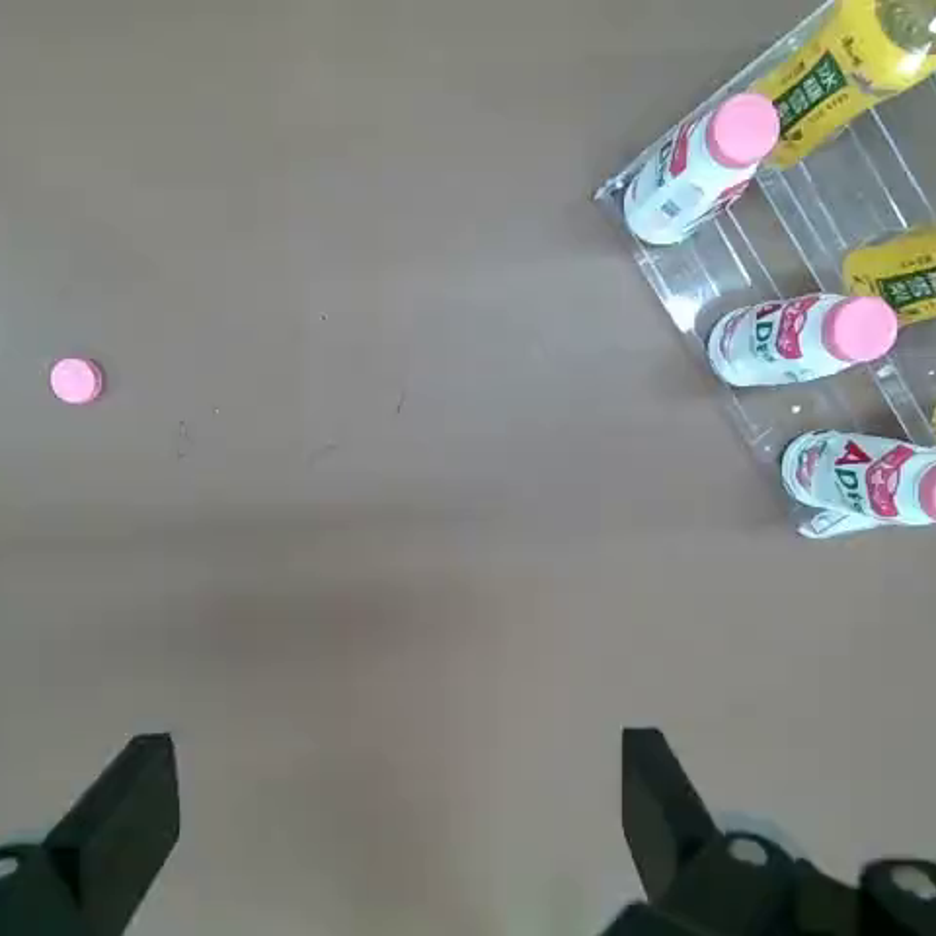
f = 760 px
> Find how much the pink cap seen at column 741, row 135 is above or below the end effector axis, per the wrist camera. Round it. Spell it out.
up by twenty-two centimetres
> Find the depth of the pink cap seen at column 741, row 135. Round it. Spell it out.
forty-five centimetres
